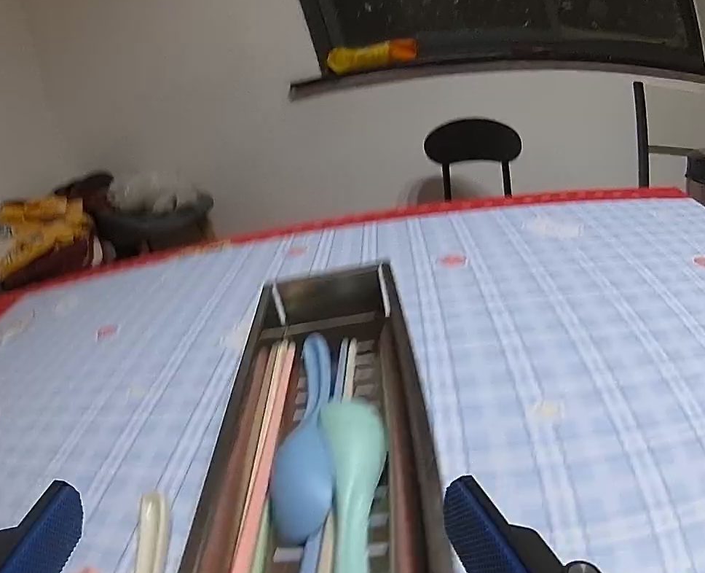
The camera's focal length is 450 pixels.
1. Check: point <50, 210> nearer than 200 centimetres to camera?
Yes.
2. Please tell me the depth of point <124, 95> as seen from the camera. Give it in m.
~1.173 metres.
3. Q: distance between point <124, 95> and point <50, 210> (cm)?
~46.8 centimetres.
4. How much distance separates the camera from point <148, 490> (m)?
~0.214 metres.
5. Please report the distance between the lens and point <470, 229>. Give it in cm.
~48.0 centimetres.
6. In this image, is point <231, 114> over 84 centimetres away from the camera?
Yes.
